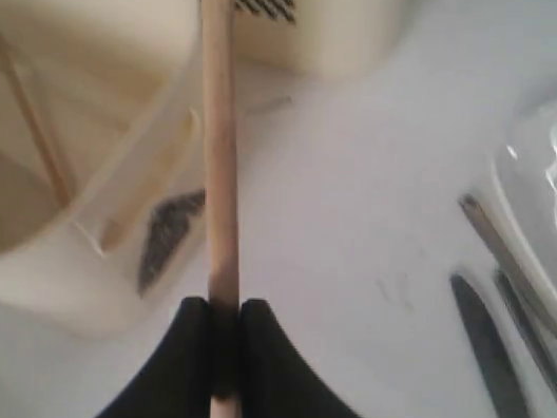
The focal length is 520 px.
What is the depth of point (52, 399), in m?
0.314
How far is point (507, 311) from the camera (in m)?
0.293
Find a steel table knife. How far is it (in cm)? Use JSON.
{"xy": [501, 382], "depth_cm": 27.6}
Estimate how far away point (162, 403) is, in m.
0.075
